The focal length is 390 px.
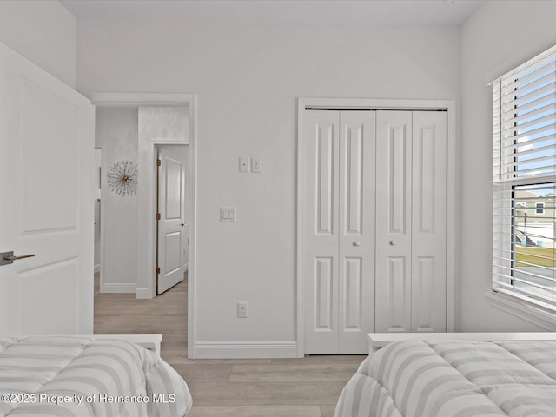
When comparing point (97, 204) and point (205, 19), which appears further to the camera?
point (97, 204)

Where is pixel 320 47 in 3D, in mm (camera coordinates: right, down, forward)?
(332, -1271, 3074)

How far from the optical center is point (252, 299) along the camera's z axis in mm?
3053

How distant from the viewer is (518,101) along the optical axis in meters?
2.40

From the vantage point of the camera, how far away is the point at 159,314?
168 inches

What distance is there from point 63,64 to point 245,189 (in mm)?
1629

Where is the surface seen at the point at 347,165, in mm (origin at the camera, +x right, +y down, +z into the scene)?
(554, -340, 3086)

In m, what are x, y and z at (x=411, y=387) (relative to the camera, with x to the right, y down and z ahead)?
(0.40, 0.54, 1.18)

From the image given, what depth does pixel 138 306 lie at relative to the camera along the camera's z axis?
4668mm

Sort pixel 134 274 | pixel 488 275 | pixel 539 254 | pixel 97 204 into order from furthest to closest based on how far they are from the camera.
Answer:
pixel 97 204 > pixel 134 274 > pixel 488 275 > pixel 539 254

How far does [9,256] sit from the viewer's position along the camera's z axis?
2.04 m

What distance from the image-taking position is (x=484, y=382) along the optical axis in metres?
1.08

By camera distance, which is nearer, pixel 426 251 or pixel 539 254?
pixel 539 254

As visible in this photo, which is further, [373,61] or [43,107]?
[373,61]

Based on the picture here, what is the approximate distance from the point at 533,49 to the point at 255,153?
6.23 ft

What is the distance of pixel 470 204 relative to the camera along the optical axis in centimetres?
296

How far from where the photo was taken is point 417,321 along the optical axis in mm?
3117

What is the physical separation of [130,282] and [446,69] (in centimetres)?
466

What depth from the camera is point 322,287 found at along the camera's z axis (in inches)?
121

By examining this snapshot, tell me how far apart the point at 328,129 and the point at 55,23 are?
2127 mm

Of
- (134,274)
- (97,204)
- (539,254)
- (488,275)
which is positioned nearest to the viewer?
(539,254)

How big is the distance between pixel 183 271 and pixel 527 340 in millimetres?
5244

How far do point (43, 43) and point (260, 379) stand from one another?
106 inches
